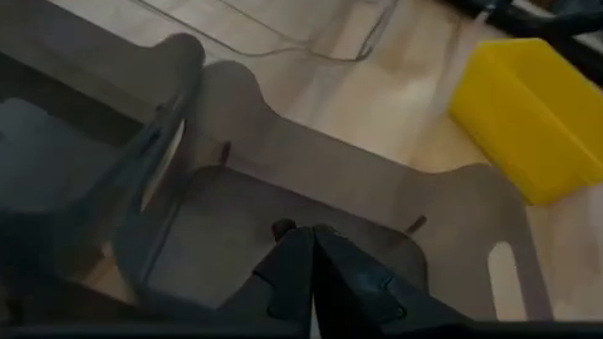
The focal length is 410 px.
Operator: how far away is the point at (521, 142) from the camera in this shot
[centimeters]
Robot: approximately 36.7 centimeters
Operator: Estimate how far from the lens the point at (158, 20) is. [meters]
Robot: approximately 0.333 meters
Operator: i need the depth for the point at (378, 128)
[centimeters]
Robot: approximately 35.9 centimeters
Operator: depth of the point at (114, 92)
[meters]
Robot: approximately 0.265 meters
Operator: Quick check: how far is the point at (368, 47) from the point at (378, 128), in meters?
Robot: approximately 0.125 meters
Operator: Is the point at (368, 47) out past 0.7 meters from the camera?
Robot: no
